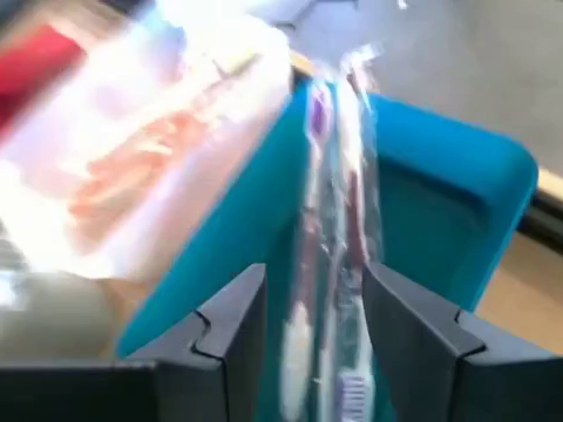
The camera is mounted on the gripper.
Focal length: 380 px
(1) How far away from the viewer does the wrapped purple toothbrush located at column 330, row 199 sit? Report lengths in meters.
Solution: 0.199 m
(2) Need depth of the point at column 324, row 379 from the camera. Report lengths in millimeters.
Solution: 181 mm
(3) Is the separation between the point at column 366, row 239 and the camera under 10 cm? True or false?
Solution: False
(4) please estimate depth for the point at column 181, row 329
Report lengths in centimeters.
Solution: 6.6 cm
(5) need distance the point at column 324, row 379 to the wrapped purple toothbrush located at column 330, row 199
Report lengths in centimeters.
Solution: 8.8 cm
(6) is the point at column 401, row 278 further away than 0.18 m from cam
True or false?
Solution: False
